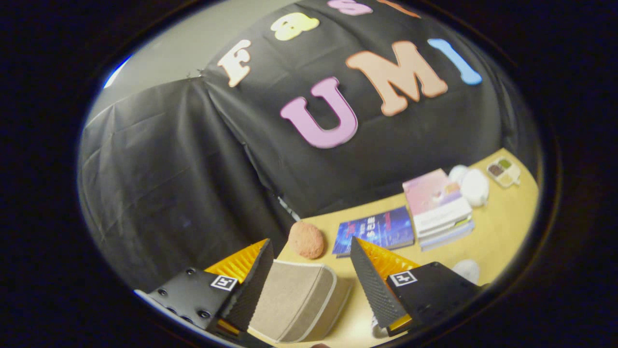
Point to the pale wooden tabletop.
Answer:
(502, 241)

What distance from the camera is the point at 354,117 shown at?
56.2 cm

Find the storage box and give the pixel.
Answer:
[296, 302]

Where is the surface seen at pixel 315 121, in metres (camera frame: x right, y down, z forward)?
(0.009, -0.296, 0.646)

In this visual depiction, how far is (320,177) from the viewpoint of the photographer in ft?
2.567

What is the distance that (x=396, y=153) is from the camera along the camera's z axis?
0.559m

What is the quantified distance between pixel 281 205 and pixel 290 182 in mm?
187

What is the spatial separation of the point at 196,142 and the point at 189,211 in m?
0.425

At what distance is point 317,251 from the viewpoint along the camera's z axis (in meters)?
0.397

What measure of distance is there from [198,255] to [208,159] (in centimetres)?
54.4

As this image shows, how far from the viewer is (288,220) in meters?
0.907

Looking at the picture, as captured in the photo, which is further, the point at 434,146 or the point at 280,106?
the point at 280,106

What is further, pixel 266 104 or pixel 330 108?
pixel 266 104

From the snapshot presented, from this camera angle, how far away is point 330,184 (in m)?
0.782

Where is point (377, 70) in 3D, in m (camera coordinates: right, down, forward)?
(0.230, -0.445, 0.393)

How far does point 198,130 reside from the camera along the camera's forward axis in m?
0.694

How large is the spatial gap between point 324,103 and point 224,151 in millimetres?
607

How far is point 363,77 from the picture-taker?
44.3 cm

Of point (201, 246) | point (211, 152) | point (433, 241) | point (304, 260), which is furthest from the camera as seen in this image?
point (211, 152)

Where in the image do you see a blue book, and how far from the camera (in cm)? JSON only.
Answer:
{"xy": [377, 231], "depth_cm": 36.0}
